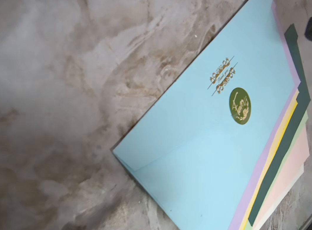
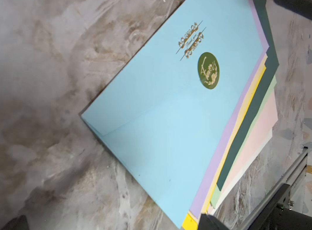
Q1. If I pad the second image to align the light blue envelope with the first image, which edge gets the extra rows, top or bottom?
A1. Top

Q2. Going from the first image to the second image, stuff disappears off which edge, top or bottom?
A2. Top

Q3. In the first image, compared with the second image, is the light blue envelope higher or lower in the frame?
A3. Lower

